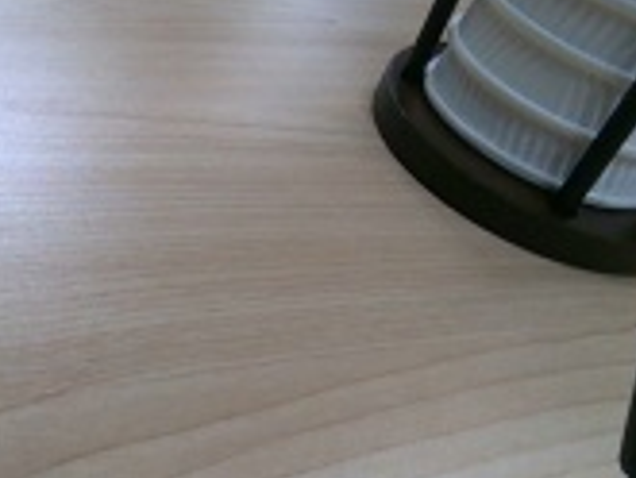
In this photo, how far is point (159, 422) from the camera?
0.150 meters

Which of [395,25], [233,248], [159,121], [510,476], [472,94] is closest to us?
[510,476]

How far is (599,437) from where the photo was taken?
0.197 metres

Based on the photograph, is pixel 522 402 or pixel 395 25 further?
pixel 395 25

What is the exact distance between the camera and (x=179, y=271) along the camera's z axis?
0.607ft

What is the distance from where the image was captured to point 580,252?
9.77 inches

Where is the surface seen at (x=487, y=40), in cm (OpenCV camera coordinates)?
(4.5, -5.5, 25.4)

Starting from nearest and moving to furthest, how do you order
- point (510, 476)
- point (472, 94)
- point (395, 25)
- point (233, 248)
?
point (510, 476)
point (233, 248)
point (472, 94)
point (395, 25)

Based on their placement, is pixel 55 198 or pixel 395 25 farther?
pixel 395 25

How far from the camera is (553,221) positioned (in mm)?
244

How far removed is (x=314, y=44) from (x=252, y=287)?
141 millimetres

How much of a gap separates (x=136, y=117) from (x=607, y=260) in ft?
0.439

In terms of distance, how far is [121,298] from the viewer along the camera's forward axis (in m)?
0.171

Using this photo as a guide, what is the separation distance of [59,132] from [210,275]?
5.8 cm

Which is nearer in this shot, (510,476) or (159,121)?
(510,476)

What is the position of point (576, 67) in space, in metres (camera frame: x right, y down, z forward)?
(0.063, -0.043, 0.237)

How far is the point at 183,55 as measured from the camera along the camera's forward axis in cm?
26.5

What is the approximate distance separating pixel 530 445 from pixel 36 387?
0.104 m

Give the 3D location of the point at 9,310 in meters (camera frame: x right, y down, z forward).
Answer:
(-0.060, 0.014, 0.156)

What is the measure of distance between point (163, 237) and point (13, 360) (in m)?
0.055

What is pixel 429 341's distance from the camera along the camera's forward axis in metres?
0.201

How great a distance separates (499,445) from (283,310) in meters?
0.052

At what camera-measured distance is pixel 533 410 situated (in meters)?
0.196
